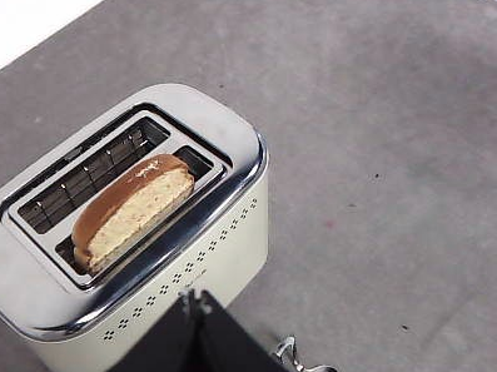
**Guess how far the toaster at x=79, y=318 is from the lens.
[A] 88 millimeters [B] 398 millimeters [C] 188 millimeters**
[B] 398 millimeters

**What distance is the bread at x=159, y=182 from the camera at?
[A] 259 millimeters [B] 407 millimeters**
[B] 407 millimeters

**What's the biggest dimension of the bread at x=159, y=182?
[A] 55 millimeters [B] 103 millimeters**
[B] 103 millimeters

